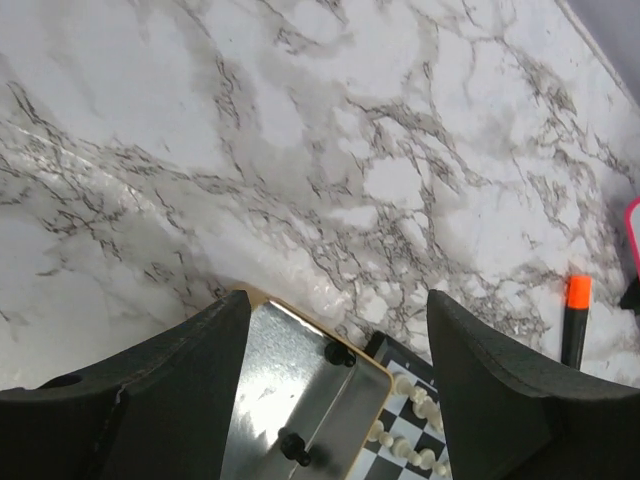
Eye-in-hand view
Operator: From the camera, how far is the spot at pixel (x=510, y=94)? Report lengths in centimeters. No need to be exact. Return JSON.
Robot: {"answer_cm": 38}
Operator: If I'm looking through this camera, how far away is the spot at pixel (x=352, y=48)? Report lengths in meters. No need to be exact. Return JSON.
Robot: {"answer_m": 0.31}
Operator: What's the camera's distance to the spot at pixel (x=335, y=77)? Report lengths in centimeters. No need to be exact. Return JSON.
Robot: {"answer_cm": 30}
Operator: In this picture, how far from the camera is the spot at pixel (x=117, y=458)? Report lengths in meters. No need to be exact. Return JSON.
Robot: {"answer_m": 0.07}
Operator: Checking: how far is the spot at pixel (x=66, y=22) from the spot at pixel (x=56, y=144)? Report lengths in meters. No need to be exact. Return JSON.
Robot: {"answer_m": 0.06}
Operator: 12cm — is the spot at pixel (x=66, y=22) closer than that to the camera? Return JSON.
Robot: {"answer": false}
